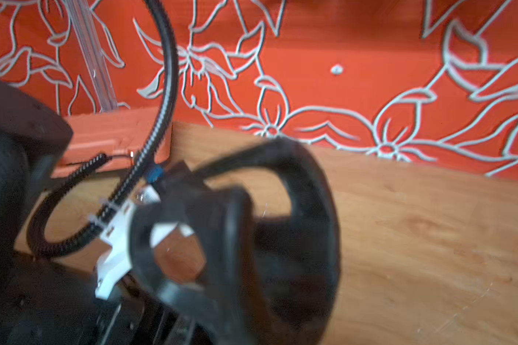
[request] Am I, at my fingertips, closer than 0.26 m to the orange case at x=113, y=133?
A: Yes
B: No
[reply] B
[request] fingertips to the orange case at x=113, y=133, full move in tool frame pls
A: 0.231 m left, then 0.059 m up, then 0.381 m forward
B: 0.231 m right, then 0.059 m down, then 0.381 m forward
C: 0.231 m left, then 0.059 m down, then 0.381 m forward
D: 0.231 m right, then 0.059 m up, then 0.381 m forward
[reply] C
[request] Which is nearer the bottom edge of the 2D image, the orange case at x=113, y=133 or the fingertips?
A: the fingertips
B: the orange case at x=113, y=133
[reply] A
